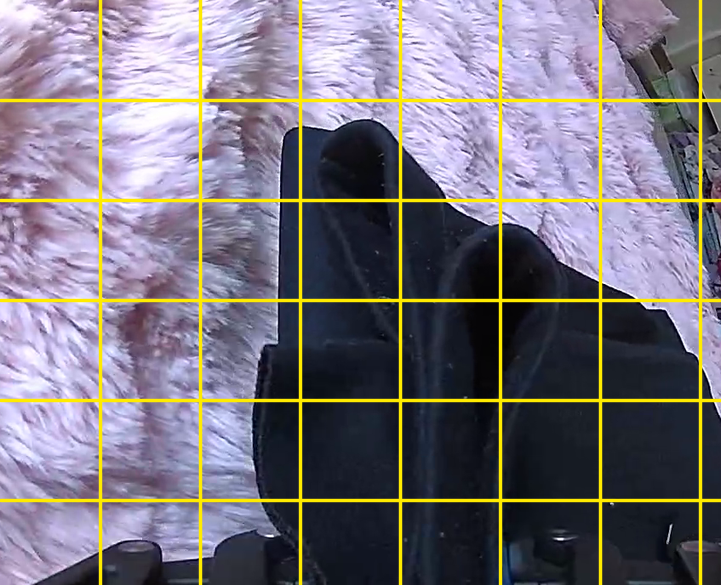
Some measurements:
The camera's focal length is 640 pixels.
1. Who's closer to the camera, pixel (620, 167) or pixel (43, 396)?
pixel (43, 396)
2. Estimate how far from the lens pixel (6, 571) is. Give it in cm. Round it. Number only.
10
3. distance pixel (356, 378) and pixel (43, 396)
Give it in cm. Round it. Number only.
6
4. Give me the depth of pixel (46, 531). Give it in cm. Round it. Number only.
11
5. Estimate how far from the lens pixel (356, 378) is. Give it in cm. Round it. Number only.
13
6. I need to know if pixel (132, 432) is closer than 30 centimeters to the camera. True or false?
true
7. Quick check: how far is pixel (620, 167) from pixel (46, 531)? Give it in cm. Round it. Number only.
42
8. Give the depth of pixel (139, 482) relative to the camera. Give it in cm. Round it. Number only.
12
